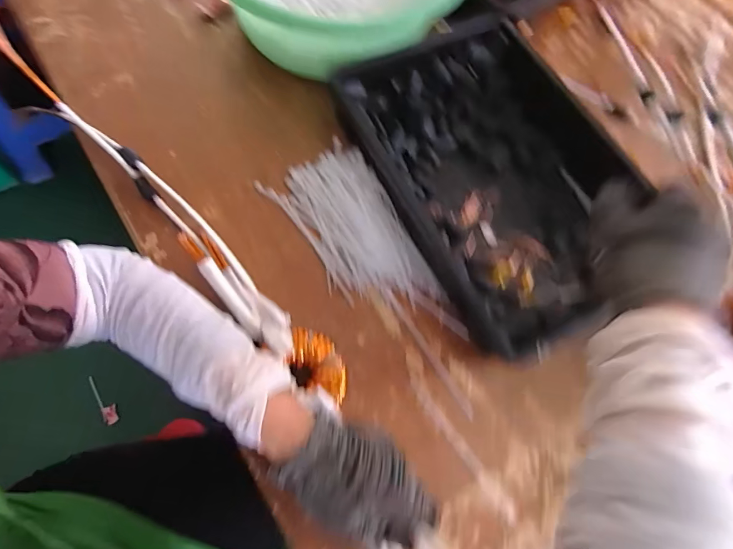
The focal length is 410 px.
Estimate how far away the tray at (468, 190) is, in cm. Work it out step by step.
Edges: (427, 39), (592, 315)
Actual size ≈ 36.0 cm
Size in pixels = √((592 - 427)² + (315 - 39)²) = 322 px
Distance from the camera = focal length × actual size / size in pixels = 410 × 36.0 / 322 = 45.8 cm
